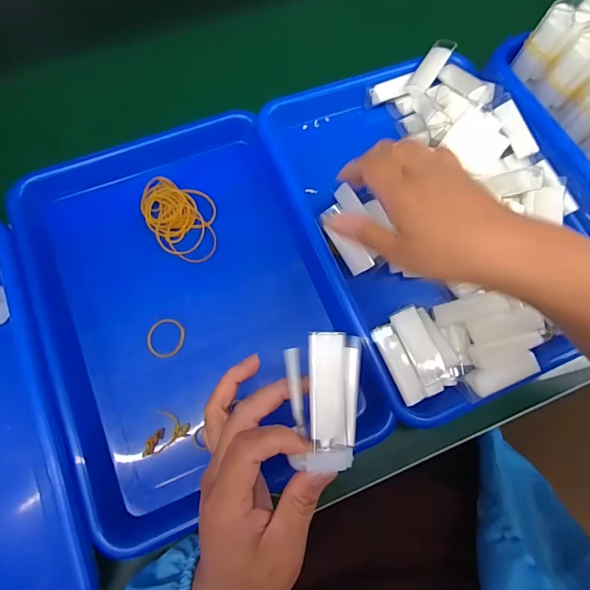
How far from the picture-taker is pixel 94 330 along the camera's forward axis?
0.32 m

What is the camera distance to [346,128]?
412 mm

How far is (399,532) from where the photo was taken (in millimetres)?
302

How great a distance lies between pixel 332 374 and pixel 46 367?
0.23 m

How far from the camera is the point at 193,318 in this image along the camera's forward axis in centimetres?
33.3

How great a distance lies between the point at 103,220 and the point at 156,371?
0.15 m

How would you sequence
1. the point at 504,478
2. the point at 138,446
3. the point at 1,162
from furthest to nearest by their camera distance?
the point at 1,162 → the point at 504,478 → the point at 138,446

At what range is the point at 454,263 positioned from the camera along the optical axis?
8.83 inches

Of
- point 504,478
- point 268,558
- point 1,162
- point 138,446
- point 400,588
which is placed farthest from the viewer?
point 1,162

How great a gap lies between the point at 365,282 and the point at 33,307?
11.16 inches

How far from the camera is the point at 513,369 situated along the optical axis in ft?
1.02

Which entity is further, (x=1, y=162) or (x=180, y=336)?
(x=1, y=162)

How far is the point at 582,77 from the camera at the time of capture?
12.94 inches

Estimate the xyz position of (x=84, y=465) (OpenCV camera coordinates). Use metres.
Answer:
(-0.159, 0.128, 0.276)

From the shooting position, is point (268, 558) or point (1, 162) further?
point (1, 162)

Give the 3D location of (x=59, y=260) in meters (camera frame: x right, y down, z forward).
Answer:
(-0.211, -0.031, 0.325)

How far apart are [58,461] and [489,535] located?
0.30 metres

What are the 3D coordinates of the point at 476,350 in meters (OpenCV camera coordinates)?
(0.151, 0.046, 0.318)

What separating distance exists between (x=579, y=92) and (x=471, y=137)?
95 mm

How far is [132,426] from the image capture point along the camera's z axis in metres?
0.30

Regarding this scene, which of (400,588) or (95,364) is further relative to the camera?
(95,364)

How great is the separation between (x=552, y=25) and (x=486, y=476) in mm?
398

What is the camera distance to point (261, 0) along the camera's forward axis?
1.35 m
